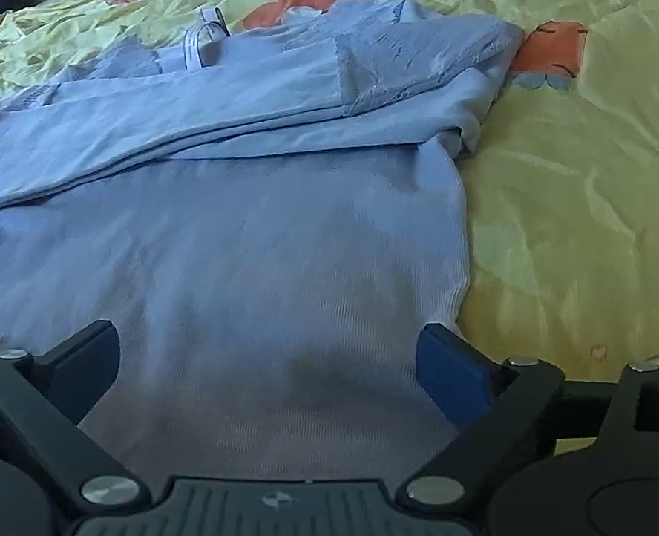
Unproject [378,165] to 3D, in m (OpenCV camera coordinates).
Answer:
(0.022, -0.046, 0.249)

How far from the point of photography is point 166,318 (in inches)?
8.03

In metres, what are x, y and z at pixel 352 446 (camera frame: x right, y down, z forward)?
(0.008, 0.052, 0.157)

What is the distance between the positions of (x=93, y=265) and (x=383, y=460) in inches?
6.17

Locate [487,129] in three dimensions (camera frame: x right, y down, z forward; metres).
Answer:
(0.078, -0.065, 0.255)

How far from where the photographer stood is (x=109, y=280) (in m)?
0.225

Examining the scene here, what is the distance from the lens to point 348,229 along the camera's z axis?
0.223m

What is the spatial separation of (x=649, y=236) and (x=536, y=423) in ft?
0.485

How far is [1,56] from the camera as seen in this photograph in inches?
20.48

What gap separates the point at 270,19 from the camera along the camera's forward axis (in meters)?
0.407

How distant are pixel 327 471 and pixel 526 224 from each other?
12.0 cm

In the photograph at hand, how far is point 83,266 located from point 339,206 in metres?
0.119

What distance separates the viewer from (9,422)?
67 mm

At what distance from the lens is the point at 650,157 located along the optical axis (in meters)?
0.219

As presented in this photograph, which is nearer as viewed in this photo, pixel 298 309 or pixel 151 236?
pixel 298 309

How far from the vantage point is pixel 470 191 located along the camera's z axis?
0.746ft

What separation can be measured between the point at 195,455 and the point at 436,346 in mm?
86

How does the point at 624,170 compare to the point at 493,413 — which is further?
the point at 624,170

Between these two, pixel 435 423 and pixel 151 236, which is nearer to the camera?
pixel 435 423

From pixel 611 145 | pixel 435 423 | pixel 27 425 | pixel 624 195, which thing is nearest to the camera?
pixel 27 425

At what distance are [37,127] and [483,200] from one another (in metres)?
0.299

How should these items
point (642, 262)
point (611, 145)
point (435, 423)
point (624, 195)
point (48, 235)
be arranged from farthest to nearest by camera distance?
1. point (48, 235)
2. point (611, 145)
3. point (624, 195)
4. point (642, 262)
5. point (435, 423)

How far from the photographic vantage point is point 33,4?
691 millimetres
